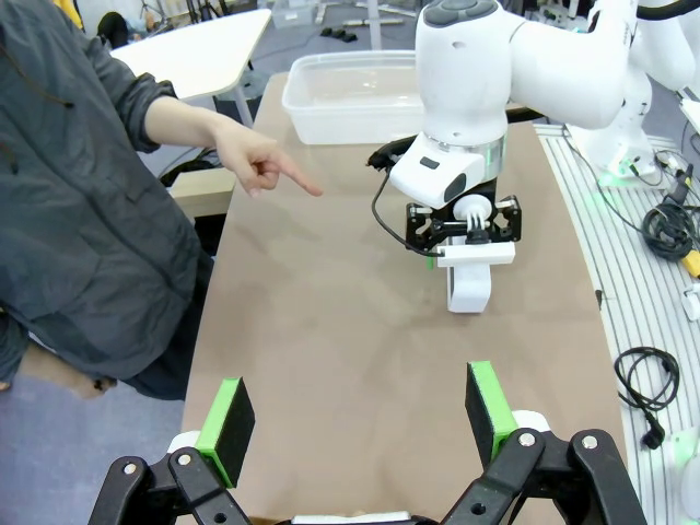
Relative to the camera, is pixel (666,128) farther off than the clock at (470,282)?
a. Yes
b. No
a. Yes
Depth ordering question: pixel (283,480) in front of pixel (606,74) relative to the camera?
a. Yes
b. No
b. No
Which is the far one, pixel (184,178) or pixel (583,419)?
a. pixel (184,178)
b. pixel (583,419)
a. pixel (184,178)
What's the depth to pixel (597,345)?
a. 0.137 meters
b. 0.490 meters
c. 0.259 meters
b. 0.490 meters
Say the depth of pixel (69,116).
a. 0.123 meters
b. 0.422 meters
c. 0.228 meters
b. 0.422 meters
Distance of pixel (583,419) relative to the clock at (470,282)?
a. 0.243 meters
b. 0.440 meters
a. 0.243 meters
